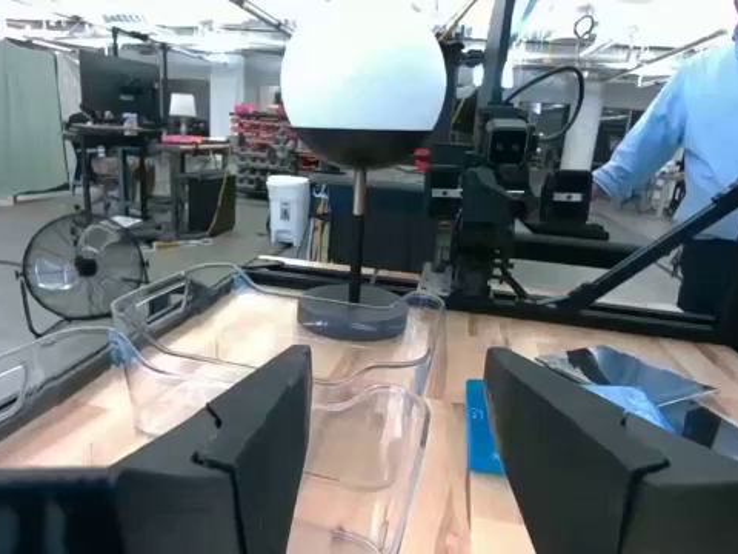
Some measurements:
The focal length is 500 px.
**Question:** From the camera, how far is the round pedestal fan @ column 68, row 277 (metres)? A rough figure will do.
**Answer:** 2.22

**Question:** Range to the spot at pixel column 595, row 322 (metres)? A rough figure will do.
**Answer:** 0.66

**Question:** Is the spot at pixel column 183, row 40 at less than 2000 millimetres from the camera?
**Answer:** Nope

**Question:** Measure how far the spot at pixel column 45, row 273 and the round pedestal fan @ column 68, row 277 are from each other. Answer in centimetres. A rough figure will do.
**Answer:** 9

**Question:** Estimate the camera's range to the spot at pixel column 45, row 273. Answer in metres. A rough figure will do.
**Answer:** 2.16

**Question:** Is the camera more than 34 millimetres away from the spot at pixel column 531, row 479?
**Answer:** Yep

